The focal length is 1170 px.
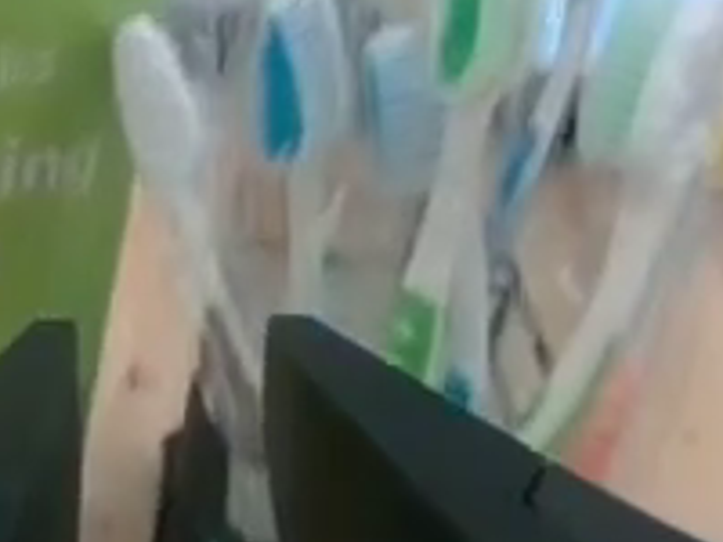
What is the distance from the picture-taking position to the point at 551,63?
18.3cm

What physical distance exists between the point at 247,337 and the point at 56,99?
0.056m

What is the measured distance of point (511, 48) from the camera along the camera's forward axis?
182 millimetres

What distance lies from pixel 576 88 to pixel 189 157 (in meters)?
0.066

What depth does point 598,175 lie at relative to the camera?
18.9cm

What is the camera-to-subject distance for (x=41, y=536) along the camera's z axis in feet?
0.230

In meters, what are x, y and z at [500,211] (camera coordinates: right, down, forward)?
(0.020, -0.010, 0.191)

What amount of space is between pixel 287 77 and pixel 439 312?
4.4 centimetres

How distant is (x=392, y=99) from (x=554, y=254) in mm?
36

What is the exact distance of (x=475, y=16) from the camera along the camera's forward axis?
181 millimetres

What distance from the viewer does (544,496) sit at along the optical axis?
0.076 meters

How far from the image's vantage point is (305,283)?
0.204 m

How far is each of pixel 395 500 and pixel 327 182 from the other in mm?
120

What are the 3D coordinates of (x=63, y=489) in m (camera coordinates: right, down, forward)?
(-0.020, 0.015, 0.079)

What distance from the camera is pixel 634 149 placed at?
18.6cm

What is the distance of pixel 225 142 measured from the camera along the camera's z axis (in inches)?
8.08

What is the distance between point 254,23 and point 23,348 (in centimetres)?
10.5

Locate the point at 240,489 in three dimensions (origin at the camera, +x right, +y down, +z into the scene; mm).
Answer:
(-23, 40, 218)
